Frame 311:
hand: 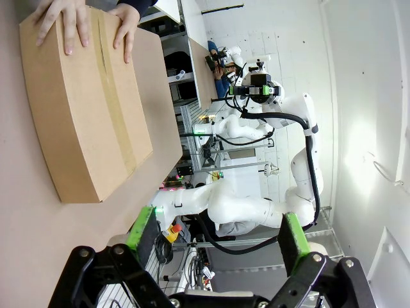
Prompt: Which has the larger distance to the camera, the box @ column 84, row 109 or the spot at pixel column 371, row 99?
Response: The spot at pixel column 371, row 99

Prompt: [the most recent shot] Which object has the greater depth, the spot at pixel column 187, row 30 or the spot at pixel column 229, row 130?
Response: The spot at pixel column 229, row 130

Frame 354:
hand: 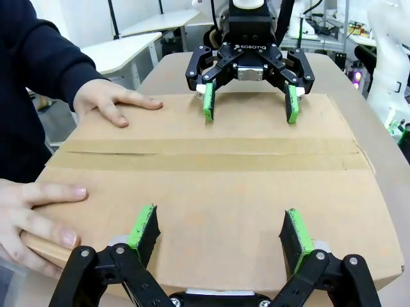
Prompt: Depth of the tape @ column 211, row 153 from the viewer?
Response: Approx. 0.7 feet

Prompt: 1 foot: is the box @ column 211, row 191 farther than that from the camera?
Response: No

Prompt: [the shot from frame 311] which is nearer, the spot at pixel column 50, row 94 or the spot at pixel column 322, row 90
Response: The spot at pixel column 50, row 94

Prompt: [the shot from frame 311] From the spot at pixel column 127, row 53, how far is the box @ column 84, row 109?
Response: Approx. 0.7 feet

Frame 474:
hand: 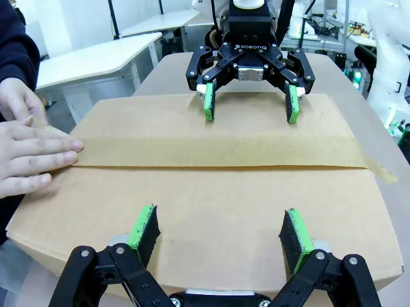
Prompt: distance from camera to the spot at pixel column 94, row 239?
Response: Approx. 0.5 feet

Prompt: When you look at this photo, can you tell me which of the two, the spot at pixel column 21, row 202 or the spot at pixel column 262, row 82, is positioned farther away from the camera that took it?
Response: The spot at pixel column 262, row 82

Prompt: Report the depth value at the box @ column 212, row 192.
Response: Approx. 0.6 feet

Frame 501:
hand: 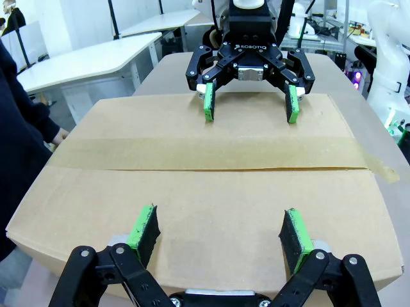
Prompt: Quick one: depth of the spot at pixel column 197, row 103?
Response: Approx. 0.9 feet

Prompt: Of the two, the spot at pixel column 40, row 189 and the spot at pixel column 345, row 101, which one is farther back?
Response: The spot at pixel column 345, row 101

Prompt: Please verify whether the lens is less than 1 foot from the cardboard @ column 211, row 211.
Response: Yes

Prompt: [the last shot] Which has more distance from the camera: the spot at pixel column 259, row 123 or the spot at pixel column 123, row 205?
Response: The spot at pixel column 259, row 123

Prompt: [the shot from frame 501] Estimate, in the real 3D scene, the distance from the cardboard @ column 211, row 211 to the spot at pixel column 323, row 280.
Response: Approx. 0.3 feet

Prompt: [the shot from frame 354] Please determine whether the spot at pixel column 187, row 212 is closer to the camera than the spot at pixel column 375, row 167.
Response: Yes

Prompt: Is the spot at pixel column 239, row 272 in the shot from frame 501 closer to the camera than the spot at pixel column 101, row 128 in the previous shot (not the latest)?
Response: Yes

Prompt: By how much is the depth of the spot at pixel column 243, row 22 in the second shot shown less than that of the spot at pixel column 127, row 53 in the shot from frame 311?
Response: 0.8 feet

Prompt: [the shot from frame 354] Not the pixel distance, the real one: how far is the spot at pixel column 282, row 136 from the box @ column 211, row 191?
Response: Approx. 0.3 feet

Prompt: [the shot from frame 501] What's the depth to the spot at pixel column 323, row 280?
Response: Approx. 0.3 feet

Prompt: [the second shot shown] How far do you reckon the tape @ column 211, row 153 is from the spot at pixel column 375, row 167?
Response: Approx. 0.9 feet

